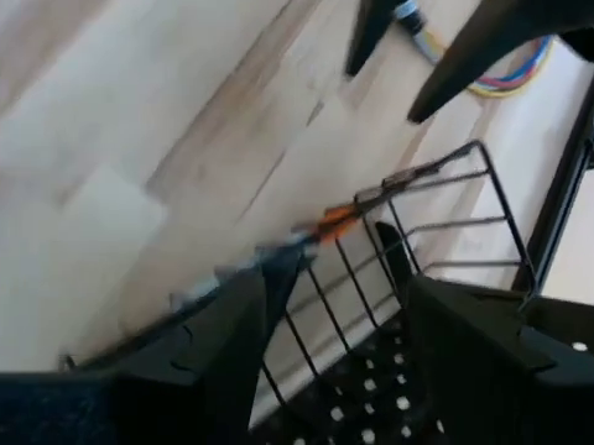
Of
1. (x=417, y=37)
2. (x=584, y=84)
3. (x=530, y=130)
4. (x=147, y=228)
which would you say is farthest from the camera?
(x=584, y=84)

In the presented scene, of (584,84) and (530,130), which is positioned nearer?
(530,130)

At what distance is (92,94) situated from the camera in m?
0.205

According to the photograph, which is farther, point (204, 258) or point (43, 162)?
point (204, 258)

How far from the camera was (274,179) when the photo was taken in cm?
26.4

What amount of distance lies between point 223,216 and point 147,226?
0.045 meters

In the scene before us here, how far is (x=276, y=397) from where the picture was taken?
26.8 centimetres

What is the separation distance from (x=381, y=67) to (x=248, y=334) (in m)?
0.281

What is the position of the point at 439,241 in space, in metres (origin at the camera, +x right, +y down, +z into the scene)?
(0.128, 0.017, 0.356)

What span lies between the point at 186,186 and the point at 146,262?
0.048 meters

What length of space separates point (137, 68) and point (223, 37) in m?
0.057

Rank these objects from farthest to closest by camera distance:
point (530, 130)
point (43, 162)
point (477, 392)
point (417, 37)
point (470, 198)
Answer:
point (530, 130), point (470, 198), point (417, 37), point (43, 162), point (477, 392)

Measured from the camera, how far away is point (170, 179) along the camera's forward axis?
0.228m

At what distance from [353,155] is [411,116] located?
0.118 m

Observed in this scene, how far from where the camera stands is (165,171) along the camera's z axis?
226mm

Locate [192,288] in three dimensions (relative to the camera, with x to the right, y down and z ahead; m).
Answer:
(-0.061, 0.039, 0.236)

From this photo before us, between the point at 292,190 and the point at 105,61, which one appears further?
the point at 292,190

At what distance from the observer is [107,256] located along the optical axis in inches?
8.29

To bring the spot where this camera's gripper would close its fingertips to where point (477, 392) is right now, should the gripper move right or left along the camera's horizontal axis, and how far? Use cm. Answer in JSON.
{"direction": "right", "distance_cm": 2.1}

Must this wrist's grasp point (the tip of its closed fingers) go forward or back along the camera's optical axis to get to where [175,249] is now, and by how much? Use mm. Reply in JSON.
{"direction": "forward", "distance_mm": 121}

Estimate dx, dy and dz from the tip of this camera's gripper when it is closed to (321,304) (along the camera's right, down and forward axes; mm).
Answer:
(5, 40, 178)

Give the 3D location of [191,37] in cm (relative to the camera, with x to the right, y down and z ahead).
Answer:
(-6.1, -10.7, 23.2)

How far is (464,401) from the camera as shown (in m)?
0.077

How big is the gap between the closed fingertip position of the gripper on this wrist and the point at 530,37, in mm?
135

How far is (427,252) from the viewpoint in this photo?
1.139 ft

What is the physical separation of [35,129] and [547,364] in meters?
0.221

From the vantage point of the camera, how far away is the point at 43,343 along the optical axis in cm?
19.6
